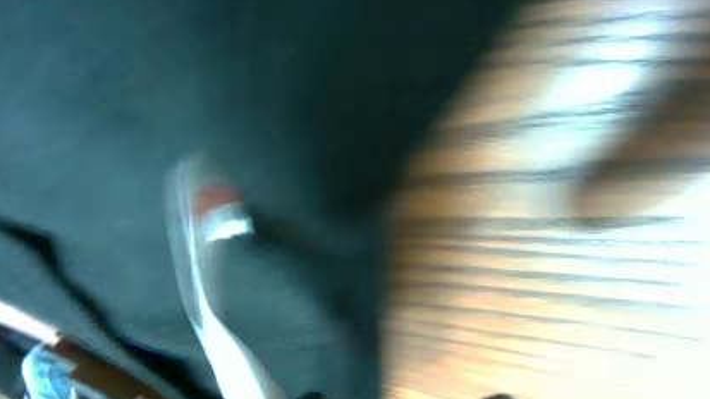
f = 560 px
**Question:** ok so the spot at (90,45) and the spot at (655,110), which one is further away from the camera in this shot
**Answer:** the spot at (90,45)

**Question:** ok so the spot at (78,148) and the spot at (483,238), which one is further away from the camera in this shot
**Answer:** the spot at (78,148)

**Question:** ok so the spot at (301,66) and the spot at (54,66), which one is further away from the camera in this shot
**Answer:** the spot at (54,66)

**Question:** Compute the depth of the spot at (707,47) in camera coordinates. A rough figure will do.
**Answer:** ~7 centimetres

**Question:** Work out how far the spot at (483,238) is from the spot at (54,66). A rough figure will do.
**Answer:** ~10 centimetres

